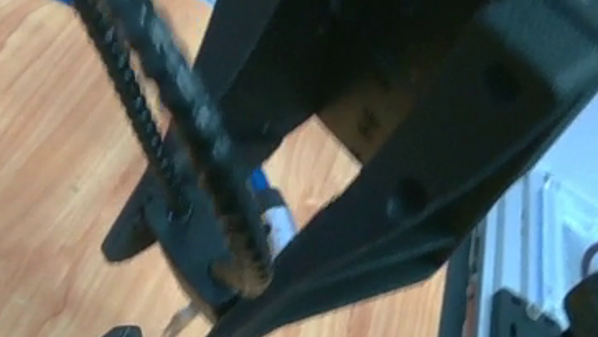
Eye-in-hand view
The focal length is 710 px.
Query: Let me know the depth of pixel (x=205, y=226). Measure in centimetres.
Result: 17.9 centimetres
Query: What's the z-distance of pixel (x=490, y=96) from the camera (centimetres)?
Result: 13.4 centimetres
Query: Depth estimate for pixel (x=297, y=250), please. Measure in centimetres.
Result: 16.7 centimetres
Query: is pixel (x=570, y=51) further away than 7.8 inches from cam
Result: no
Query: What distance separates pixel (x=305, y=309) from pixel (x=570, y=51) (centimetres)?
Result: 10.0 centimetres
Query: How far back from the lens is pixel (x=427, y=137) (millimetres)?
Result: 146 millimetres
